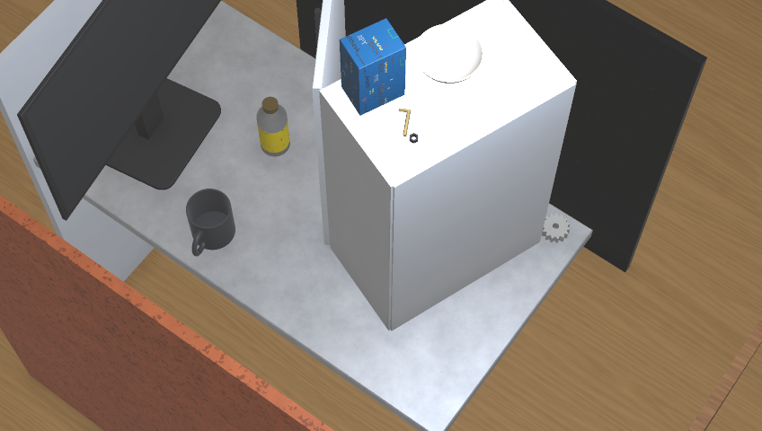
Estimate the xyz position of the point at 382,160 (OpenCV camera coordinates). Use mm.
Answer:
(2, -82, 2066)

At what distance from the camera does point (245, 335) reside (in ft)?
10.83

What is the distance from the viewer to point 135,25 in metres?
2.40

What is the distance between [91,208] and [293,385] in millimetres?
630

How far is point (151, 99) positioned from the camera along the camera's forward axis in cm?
260.3

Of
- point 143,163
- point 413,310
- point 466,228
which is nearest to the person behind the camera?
point 466,228

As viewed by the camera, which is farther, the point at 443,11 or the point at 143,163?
the point at 443,11

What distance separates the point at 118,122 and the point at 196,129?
0.23m

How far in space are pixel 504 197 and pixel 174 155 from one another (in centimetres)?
70.3

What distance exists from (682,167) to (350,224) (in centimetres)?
140.0

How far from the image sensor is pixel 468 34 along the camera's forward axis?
2136mm

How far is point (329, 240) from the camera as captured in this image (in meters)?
2.58

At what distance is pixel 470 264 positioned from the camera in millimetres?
2488

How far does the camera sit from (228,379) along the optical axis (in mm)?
2073

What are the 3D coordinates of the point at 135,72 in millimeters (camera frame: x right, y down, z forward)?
(-436, -254, 2486)

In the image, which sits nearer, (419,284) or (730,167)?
(419,284)

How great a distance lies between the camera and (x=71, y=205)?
2.48 m
